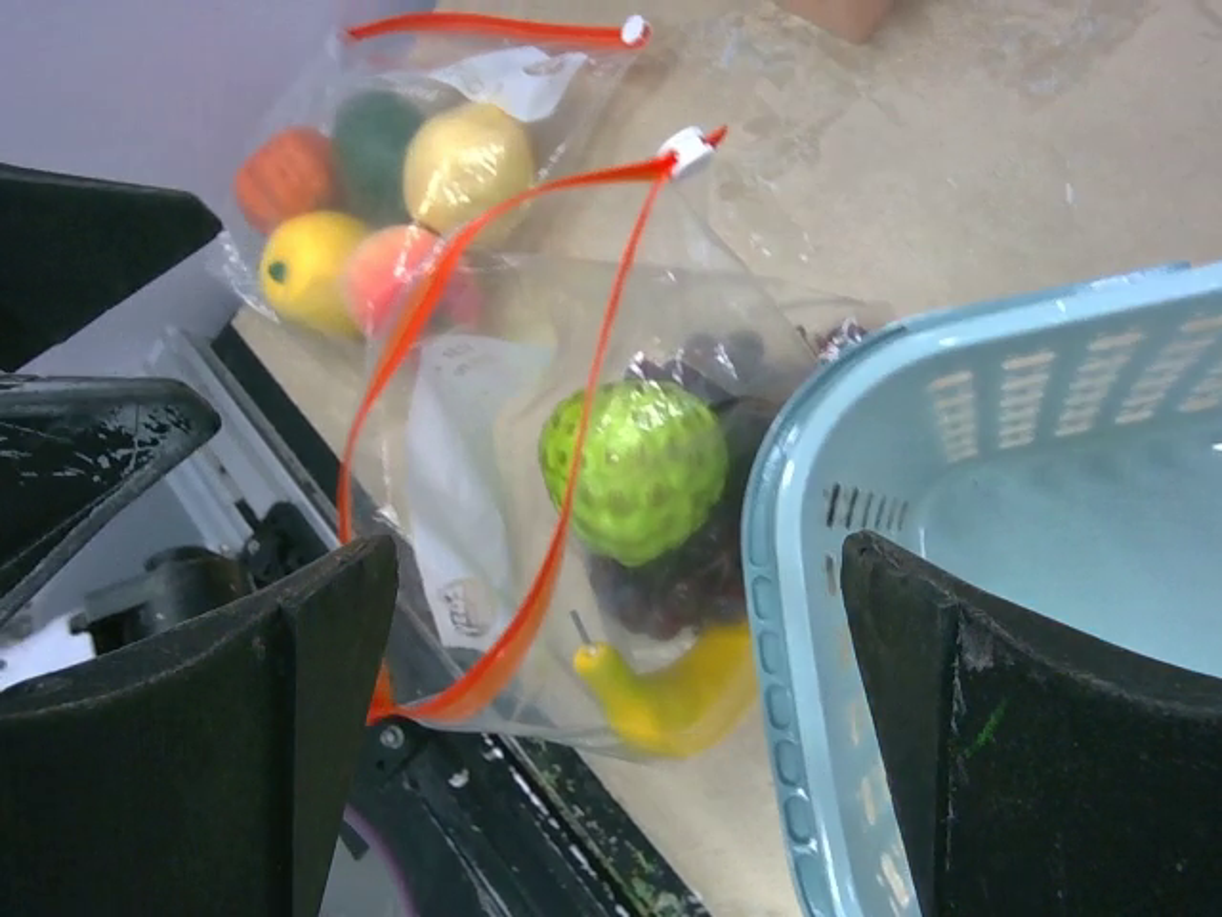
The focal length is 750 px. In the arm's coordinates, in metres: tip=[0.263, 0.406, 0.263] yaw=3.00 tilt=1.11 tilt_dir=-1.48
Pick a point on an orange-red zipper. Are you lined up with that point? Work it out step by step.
Orange-red zipper: at (600, 37)
Where the gripper would land if it went straight down: (732, 562)
Error right in the image ~ -0.112 m
Error up in the image ~ 0.313 m
Image right, in the arm's axes = (cos(yaw), sin(yaw)) = (cos(3.00), sin(3.00)) = (-0.990, 0.141)
Image up, in the arm's axes = (-sin(yaw), cos(yaw)) = (-0.141, -0.990)
Move = error right * image right + error up * image up = -0.112 * (-0.990, 0.141) + 0.313 * (-0.141, -0.990) = (0.067, -0.326) m
New position = tip + move = (0.263, 0.406) + (0.067, -0.326) = (0.330, 0.080) m
Length of the move = sqrt(0.067**2 + (-0.326)**2) = 0.333 m
Lined up (within 0.02 m)? 0.333 >= 0.02, so no
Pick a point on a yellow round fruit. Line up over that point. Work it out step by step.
Yellow round fruit: at (308, 249)
Where the gripper would land if it went straight down: (732, 562)
Error right in the image ~ -0.283 m
Error up in the image ~ 0.196 m
Image right, in the arm's axes = (cos(yaw), sin(yaw)) = (cos(3.00), sin(3.00)) = (-0.990, 0.141)
Image up, in the arm's axes = (-sin(yaw), cos(yaw)) = (-0.141, -0.990)
Move = error right * image right + error up * image up = -0.283 * (-0.990, 0.141) + 0.196 * (-0.141, -0.990) = (0.253, -0.234) m
New position = tip + move = (0.263, 0.406) + (0.253, -0.234) = (0.516, 0.172) m
Length of the move = sqrt(0.253**2 + (-0.234)**2) = 0.345 m
Lined up before the move (within 0.02 m)? 0.345 >= 0.02, so no
